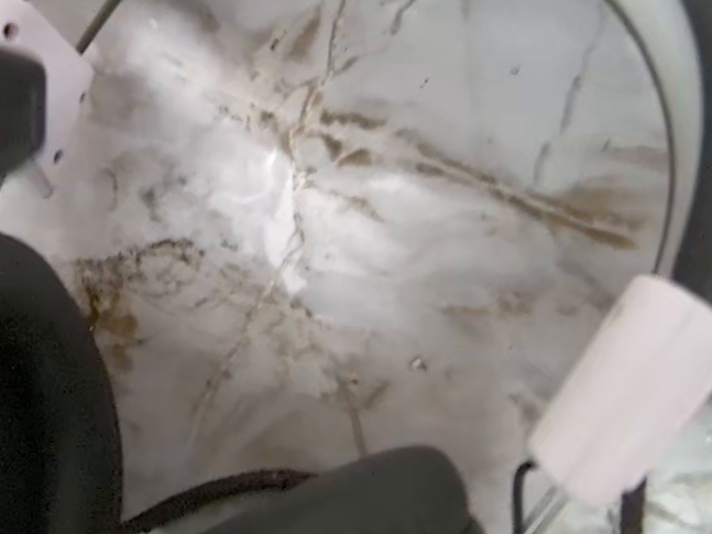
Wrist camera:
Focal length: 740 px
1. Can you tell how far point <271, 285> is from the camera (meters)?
Roughly 0.189 m.
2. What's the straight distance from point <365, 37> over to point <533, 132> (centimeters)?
Roughly 4.7 cm.
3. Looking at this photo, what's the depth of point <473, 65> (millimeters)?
Roughly 179 mm.
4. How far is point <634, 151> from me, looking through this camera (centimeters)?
Roughly 17.0 cm.
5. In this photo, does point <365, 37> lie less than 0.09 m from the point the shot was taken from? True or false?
False.
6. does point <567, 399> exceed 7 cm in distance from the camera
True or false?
True.
